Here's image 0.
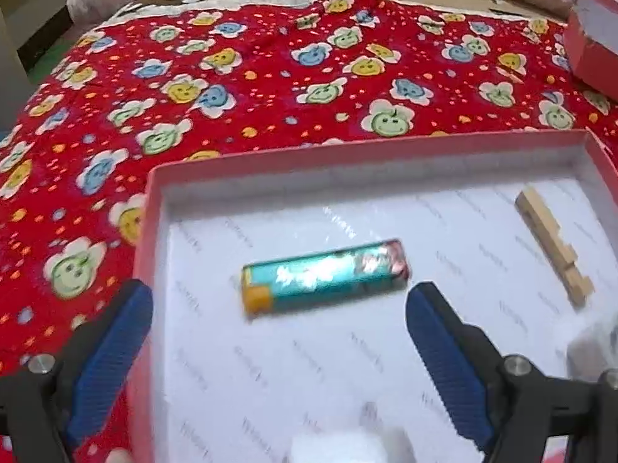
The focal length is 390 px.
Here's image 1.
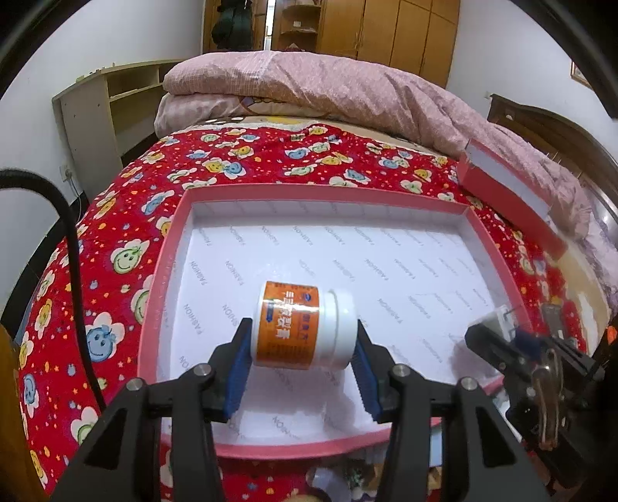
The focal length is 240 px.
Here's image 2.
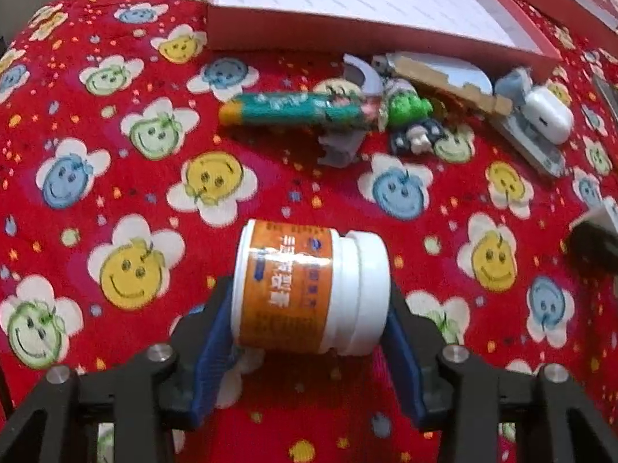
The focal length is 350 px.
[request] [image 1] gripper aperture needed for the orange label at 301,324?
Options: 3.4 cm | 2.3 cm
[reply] 2.3 cm
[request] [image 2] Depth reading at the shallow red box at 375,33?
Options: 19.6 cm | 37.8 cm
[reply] 19.6 cm
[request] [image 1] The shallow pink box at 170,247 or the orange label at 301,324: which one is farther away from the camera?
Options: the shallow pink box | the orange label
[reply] the shallow pink box
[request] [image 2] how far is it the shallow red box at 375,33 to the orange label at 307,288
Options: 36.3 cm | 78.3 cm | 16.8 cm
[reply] 16.8 cm
